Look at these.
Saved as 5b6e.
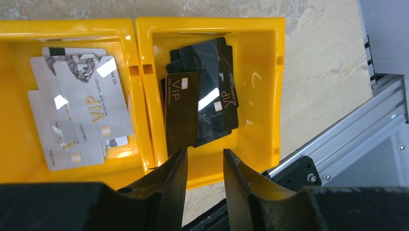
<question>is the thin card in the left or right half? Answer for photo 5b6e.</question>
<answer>Left.</answer>
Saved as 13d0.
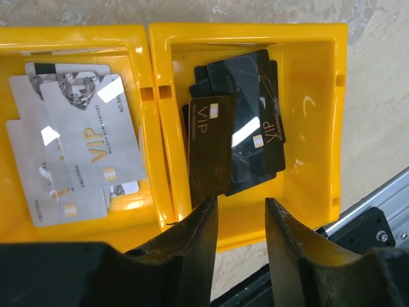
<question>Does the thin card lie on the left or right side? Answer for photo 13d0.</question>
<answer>Left.</answer>
